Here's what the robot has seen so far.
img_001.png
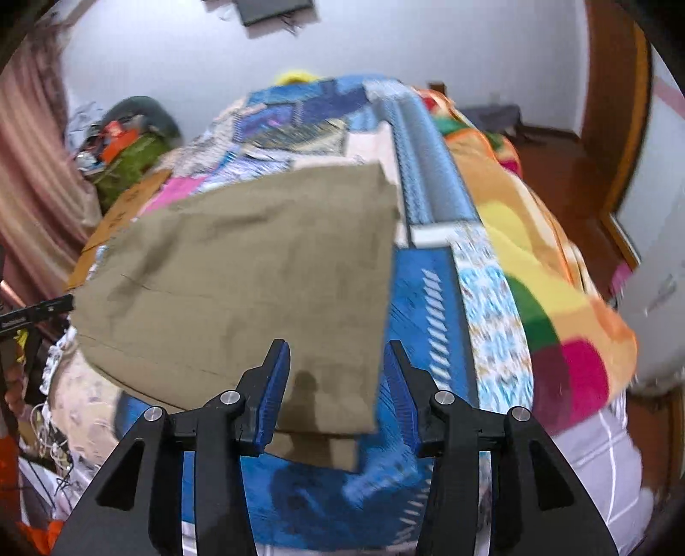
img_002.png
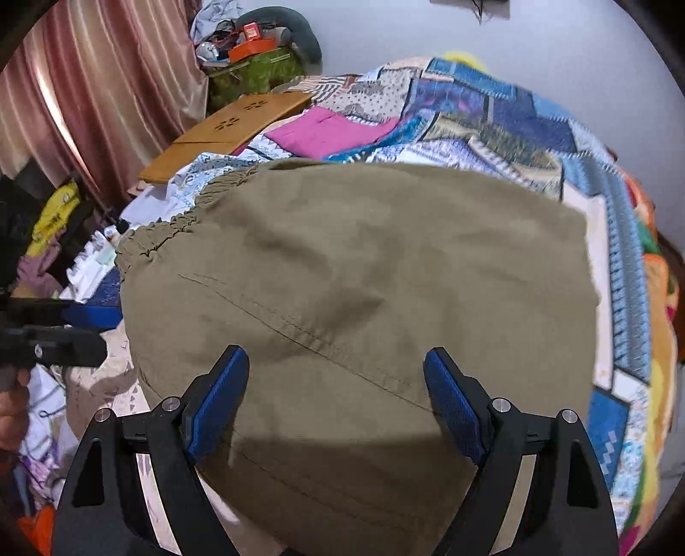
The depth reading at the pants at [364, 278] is 132 mm.
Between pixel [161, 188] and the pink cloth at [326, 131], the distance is 533 mm.
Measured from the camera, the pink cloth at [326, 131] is 436 mm away.
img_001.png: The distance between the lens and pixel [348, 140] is 422 mm.
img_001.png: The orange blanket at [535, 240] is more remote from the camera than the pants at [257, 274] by 41 mm.
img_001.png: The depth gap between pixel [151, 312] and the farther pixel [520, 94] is 941 mm.
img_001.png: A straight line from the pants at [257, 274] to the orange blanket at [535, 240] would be 299 mm long.
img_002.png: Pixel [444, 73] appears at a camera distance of 476 mm.
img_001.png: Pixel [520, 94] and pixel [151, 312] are 2153 mm apart.
